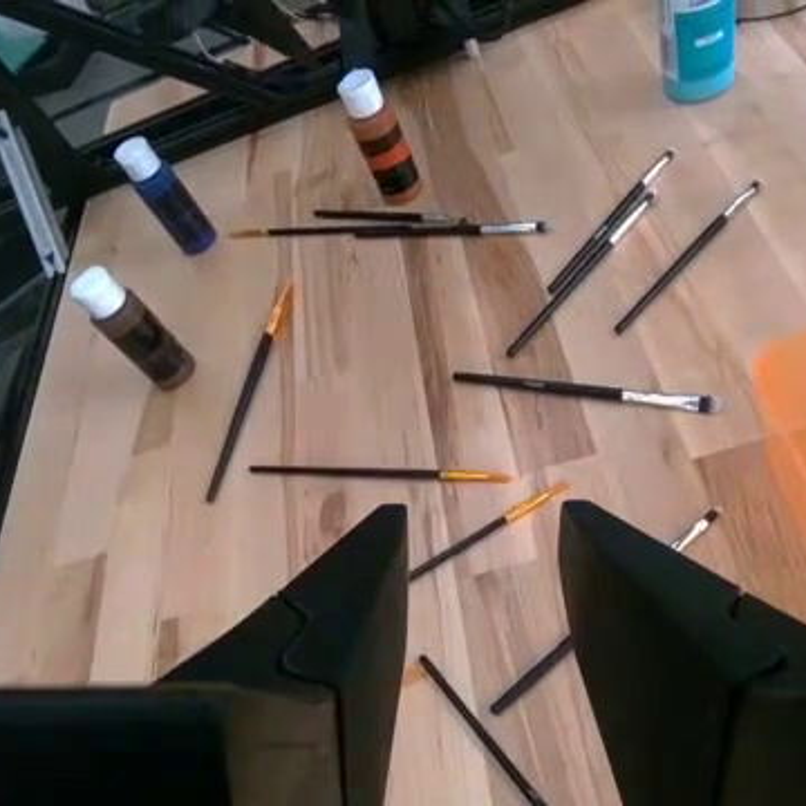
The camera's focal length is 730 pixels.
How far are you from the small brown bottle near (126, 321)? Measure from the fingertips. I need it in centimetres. 41.8cm
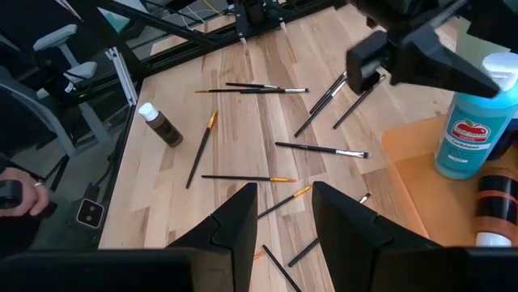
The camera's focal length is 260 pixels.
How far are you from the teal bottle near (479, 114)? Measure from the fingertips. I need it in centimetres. 23.0cm
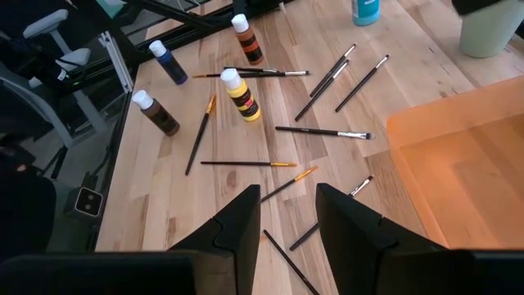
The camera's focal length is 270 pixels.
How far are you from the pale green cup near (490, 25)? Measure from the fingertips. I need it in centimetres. 41.0cm
